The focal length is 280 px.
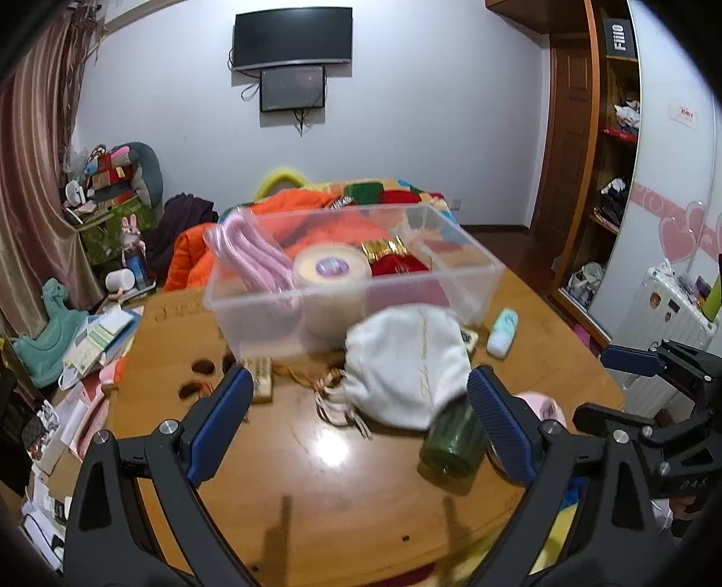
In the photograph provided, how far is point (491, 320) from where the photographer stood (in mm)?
291

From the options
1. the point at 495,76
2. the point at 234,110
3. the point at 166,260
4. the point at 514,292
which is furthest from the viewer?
the point at 495,76

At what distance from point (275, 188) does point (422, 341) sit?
1754 mm

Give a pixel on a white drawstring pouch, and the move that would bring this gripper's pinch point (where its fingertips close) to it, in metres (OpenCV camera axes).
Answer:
[405,365], offset (0.033, 0.019, 0.066)

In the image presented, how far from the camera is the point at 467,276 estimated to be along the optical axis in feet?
0.749

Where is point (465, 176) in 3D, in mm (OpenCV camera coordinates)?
(826, -907, 1951)

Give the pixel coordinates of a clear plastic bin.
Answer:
(470, 284)

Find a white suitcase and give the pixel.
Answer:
[667,334]

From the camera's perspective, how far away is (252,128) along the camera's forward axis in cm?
143.3

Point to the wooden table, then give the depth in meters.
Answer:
[280, 487], 0.145 meters

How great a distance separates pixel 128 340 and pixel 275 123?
1503 mm

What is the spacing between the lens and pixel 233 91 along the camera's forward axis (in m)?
1.255

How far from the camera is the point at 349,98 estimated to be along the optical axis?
1465mm

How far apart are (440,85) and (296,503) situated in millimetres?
2153

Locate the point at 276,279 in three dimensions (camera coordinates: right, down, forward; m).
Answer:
(-0.084, -0.012, 0.266)

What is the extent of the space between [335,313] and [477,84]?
2.195 metres

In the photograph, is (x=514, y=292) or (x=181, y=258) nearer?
(x=514, y=292)

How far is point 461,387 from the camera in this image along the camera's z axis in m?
0.183

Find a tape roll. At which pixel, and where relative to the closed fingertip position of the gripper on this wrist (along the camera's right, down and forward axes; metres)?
(328, 268), offset (-0.028, -0.054, 0.104)

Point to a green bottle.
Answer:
(452, 444)

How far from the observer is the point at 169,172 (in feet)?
4.603

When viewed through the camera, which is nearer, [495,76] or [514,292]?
[514,292]

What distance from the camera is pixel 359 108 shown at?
4.973 feet
